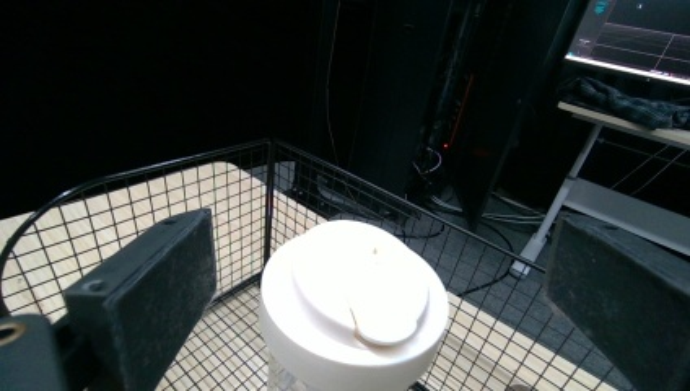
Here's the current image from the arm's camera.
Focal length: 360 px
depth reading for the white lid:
14 centimetres
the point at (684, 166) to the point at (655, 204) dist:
20 centimetres
